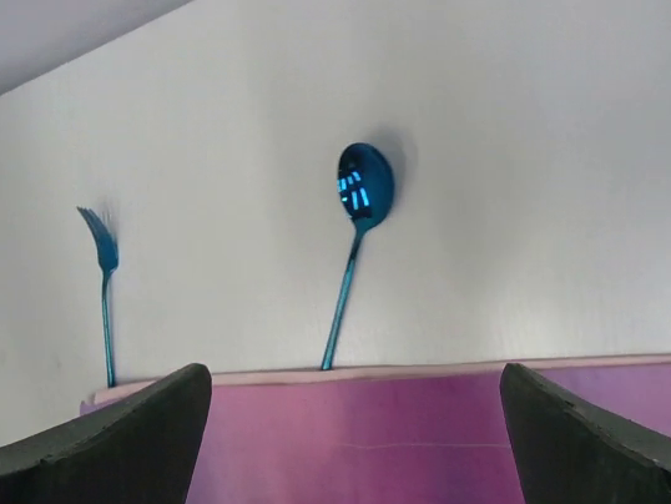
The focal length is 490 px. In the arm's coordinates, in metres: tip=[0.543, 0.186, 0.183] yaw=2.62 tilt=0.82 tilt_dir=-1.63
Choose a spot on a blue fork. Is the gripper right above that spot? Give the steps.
Blue fork: pixel (105, 240)
Spot straight below the gripper: (470, 300)
Offset right in the image ≈ -0.306 m
Offset up in the image ≈ 0.029 m
Image right, in the arm's axes = (cos(yaw), sin(yaw)) = (cos(2.62), sin(2.62)) = (-0.867, 0.498)
Image up, in the arm's axes = (-sin(yaw), cos(yaw)) = (-0.498, -0.867)
Move = offset right · image right + offset up · image up = -0.306 · (-0.867, 0.498) + 0.029 · (-0.498, -0.867) = (0.251, -0.178) m
New position = tip + move = (0.543, 0.186) + (0.251, -0.178) = (0.794, 0.008) m
Distance to move = √(0.251² + (-0.178)²) = 0.308 m
Lined up (within 0.02 m)? 0.308 ≥ 0.02, so no
